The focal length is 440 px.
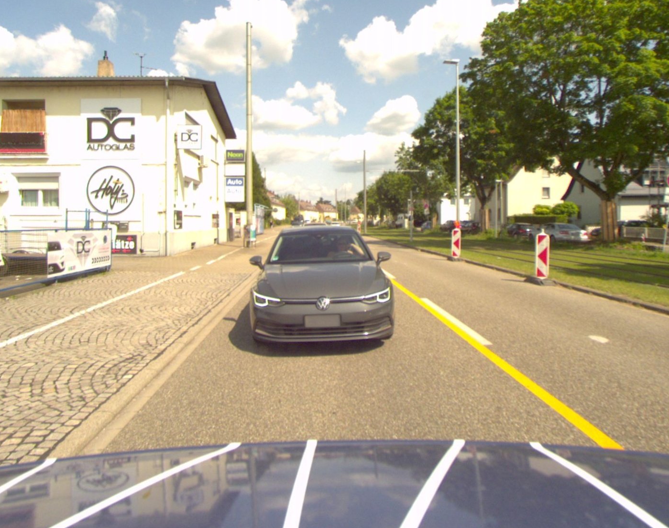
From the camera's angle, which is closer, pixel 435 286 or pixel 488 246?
pixel 435 286

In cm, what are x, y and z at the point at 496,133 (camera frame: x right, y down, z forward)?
(1319, -1084, 3561)

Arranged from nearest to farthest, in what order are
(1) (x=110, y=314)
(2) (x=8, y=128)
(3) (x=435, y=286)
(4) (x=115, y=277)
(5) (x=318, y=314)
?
(5) (x=318, y=314), (1) (x=110, y=314), (3) (x=435, y=286), (4) (x=115, y=277), (2) (x=8, y=128)

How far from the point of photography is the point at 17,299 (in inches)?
339

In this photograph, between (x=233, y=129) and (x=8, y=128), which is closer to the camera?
(x=8, y=128)

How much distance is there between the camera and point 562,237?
27.9 m

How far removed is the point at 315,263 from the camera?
7986 mm

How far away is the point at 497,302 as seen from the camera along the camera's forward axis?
345 inches

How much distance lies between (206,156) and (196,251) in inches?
215

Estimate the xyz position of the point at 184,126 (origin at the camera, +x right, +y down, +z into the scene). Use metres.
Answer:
(-6.68, -6.10, 18.41)

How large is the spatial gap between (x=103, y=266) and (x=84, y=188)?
7306 millimetres

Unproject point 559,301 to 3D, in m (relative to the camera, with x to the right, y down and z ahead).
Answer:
(4.44, 0.71, 9.04)

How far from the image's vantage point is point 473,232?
42272 mm

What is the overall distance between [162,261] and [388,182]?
60.1 m

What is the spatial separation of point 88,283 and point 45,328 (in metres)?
4.67

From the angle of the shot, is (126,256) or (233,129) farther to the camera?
(233,129)

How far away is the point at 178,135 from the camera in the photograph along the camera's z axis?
56.7ft

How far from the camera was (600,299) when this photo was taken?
8991 millimetres

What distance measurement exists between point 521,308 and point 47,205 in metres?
18.5

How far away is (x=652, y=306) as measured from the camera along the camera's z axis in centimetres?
837

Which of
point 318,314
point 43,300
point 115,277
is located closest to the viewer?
point 318,314

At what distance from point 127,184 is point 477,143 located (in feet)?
99.9

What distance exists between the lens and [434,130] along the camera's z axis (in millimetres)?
42040
